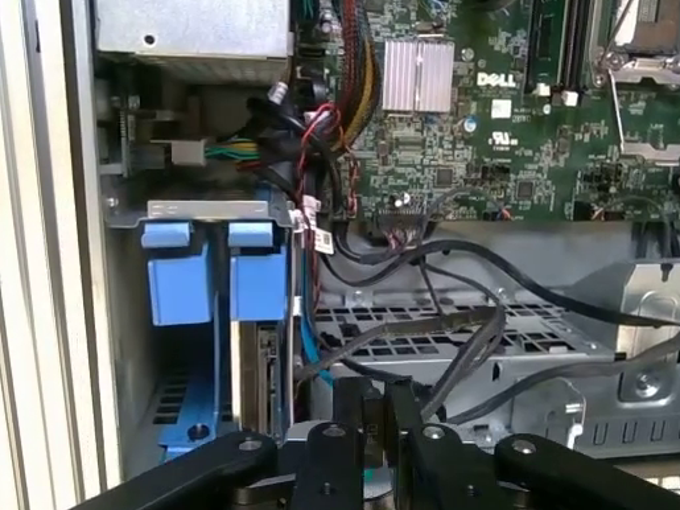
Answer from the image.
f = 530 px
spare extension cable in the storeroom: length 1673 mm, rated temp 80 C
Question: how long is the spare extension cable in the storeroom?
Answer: The spare extension cable is 1673 mm long.

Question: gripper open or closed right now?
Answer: closed, or very nearly

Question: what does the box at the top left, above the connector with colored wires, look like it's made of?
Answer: bare silvery metal

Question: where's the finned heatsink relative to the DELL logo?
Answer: The finned heatsink is to the left of the DELL logo on the board.

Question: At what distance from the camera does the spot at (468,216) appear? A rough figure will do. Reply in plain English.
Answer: Approximately 352 mm.

